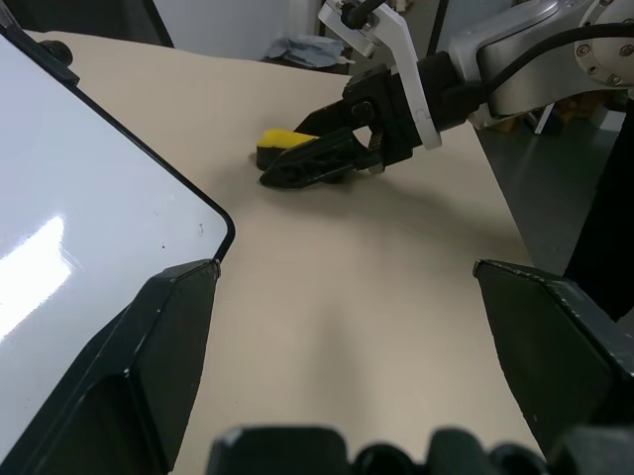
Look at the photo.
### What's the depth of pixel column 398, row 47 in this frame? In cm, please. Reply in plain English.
The camera is 23.2 cm from pixel column 398, row 47.

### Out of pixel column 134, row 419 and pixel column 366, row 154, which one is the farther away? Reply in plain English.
The more distant is pixel column 366, row 154.

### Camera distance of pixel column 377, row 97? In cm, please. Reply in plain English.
Looks like 25.9 cm.

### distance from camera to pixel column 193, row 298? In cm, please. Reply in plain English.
8.3 cm, roughly.

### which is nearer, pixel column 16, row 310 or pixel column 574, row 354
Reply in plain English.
pixel column 574, row 354

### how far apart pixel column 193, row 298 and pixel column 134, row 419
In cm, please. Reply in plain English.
Roughly 2.7 cm in a straight line.

